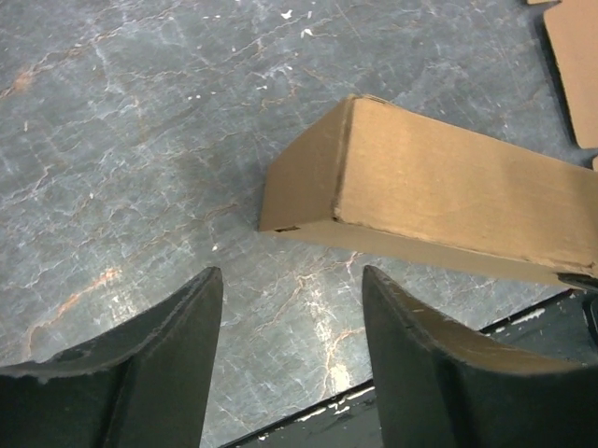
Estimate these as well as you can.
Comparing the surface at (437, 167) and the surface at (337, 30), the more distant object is the surface at (337, 30).
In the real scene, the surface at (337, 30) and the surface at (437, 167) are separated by 25.7 cm, point to point.
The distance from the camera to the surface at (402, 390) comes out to 9.1 cm.
